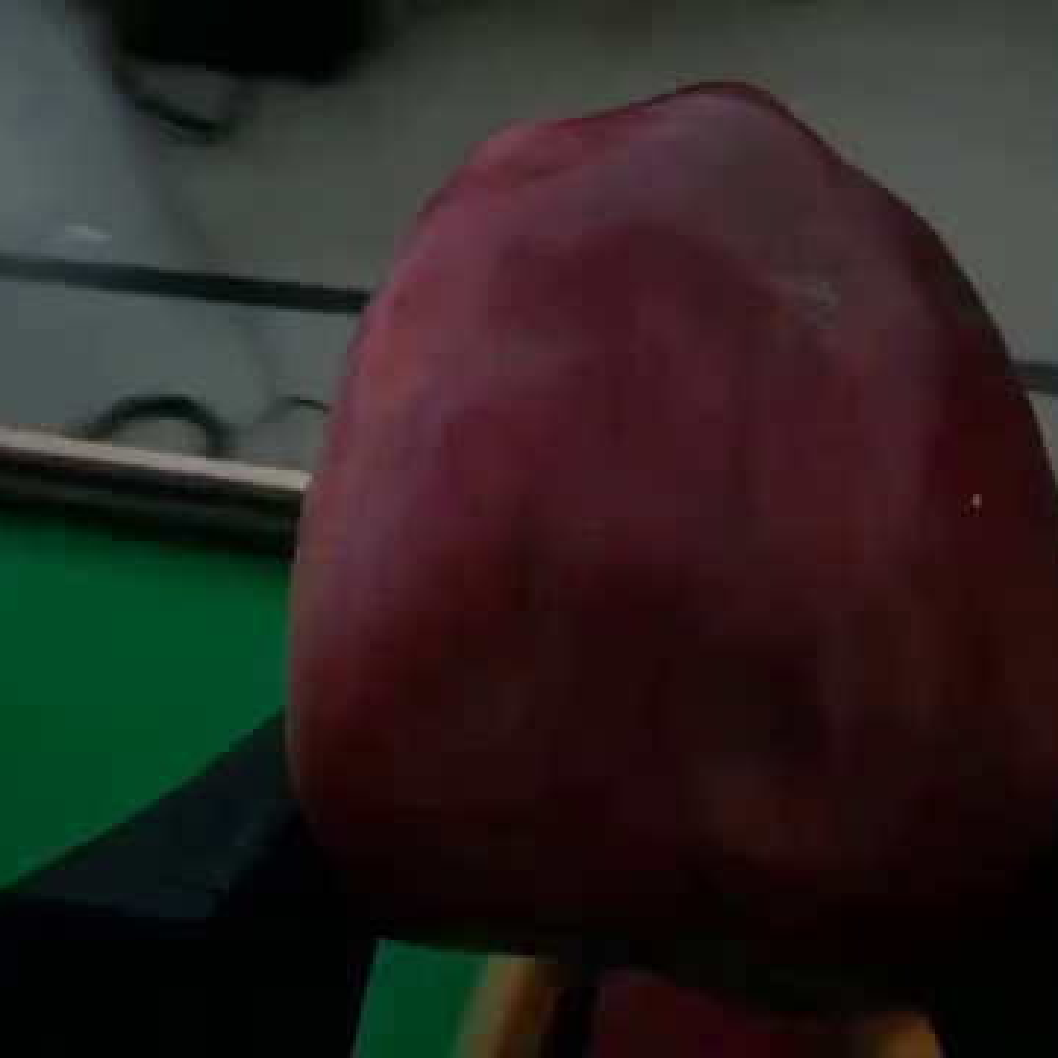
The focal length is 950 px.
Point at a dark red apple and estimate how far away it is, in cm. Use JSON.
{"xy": [683, 501], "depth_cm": 6.5}
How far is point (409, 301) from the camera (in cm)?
7.5
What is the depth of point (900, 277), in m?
0.072
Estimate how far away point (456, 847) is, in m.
0.066
